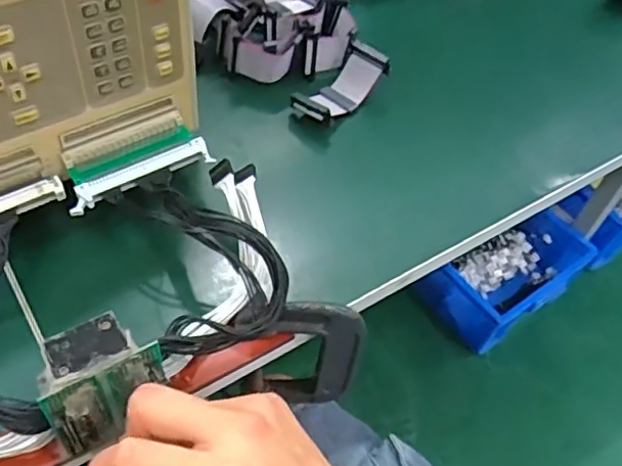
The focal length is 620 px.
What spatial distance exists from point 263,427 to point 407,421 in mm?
935

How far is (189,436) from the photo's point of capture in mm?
283

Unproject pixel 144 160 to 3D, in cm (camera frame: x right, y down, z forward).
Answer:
(-12.2, -5.3, 45.1)

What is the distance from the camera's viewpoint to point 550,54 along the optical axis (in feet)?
2.16

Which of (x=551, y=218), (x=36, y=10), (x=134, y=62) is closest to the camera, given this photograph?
(x=36, y=10)

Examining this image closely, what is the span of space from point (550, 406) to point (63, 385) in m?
1.06

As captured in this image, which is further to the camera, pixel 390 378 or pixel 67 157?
pixel 390 378

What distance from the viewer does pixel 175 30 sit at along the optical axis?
42.9cm

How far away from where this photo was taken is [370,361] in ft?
3.98

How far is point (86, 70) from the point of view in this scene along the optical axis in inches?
15.96

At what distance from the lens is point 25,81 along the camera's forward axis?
0.38m

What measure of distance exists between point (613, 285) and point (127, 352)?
1.35m

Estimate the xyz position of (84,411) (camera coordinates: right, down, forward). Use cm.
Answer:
(-11.5, 9.1, 31.1)

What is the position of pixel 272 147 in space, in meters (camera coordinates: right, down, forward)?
(-0.037, -0.083, 0.604)

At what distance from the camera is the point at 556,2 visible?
0.73 m

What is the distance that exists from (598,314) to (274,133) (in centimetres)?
111.6

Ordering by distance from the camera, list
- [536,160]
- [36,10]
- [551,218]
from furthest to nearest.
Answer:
1. [551,218]
2. [536,160]
3. [36,10]

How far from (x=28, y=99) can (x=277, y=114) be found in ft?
0.82

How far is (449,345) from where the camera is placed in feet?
4.04

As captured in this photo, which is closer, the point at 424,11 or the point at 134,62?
the point at 134,62

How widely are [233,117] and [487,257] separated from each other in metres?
0.86

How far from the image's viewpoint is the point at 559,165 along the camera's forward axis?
0.63 metres

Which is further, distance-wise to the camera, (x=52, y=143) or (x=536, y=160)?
(x=536, y=160)
